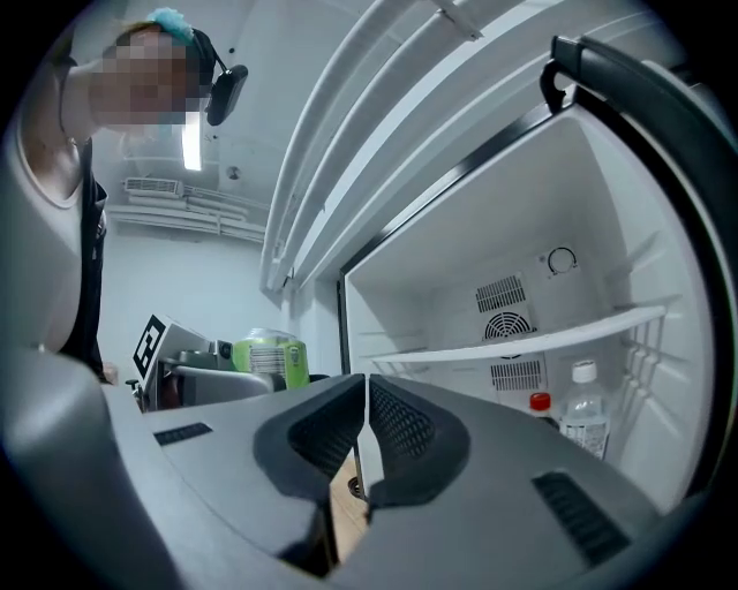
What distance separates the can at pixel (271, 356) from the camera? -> 11.0 cm.
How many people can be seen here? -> Just one
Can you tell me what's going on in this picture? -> A dark gripper is in front of an open, mostly empty fridge with a couple of bottles inside, while a person with a blurred face leans in on the left.
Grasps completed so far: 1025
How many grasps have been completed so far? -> 1025 grasps have been completed so far.
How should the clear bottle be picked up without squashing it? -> Grip gently around its middle
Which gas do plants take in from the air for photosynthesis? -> Carbon dioxide
